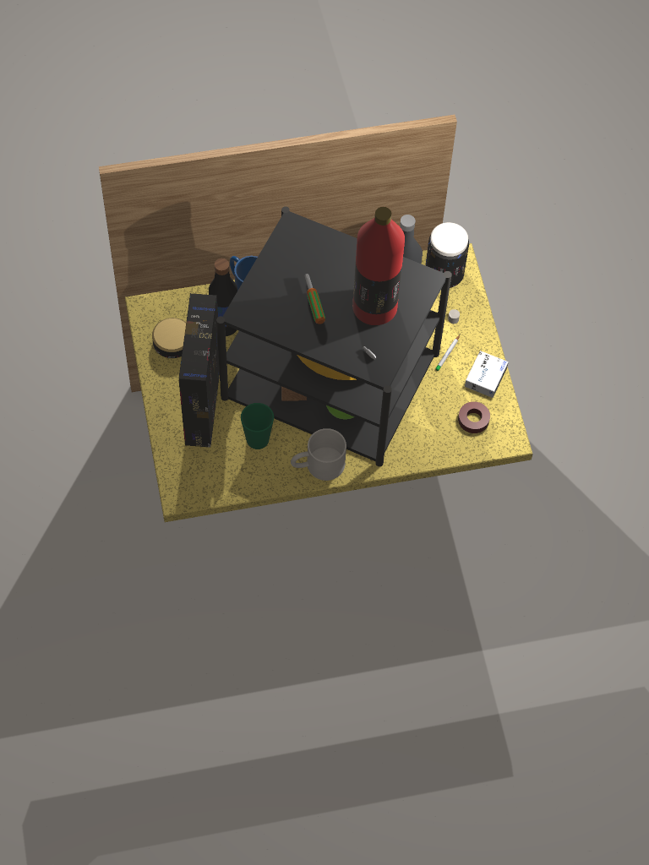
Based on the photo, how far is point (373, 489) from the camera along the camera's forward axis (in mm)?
4546

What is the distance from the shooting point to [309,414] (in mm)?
3699

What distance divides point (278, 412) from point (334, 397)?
0.191 m

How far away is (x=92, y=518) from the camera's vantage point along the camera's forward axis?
448.9 cm

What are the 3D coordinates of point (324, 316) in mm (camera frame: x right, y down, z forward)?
(-1, -225, 3449)

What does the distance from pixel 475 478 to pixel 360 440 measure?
3.132 ft

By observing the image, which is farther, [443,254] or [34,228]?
[34,228]

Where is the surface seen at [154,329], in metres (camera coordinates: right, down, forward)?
(-0.361, -0.219, 3.764)

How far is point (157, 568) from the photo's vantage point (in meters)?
4.428

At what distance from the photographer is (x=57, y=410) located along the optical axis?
15.203 ft

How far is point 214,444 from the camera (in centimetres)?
367.3

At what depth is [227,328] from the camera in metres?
3.770

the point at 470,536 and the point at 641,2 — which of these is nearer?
the point at 470,536

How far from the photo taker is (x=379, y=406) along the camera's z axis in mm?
3542

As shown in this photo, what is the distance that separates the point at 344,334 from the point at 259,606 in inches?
44.94

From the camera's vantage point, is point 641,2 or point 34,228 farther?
point 641,2

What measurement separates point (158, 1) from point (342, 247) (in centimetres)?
205.7
